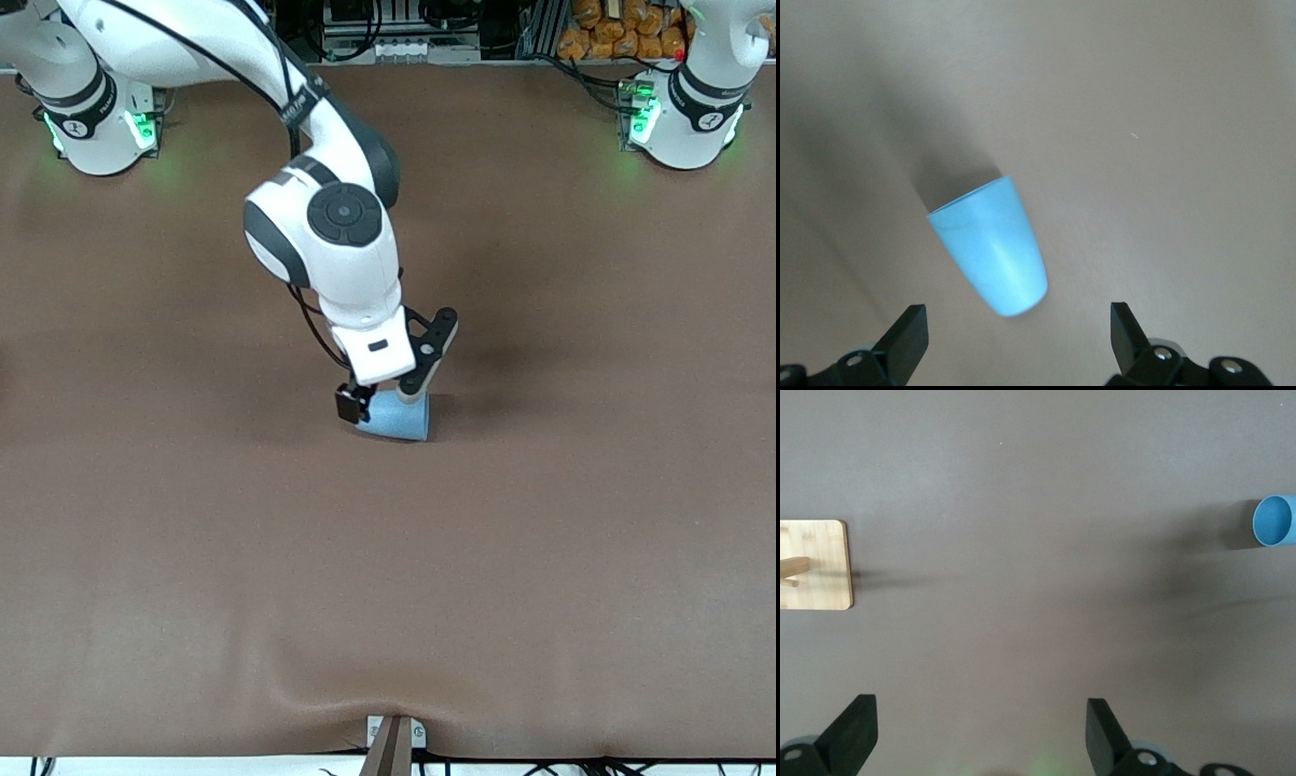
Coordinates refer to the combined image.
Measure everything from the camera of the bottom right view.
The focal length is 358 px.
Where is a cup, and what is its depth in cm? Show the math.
Pixel: (1274, 521)
Edge pixels: (1273, 495), (1273, 545)
Apparent size = 545 − 495 = 50 px
Actual size ≈ 7.8 cm
Depth = focal length × actual size / apparent size = 358 × 7.8 / 50 = 55.8 cm
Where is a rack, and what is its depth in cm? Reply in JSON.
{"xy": [803, 564], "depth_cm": 60.2}
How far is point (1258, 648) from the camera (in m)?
0.626
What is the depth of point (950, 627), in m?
0.643
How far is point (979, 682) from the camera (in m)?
0.665
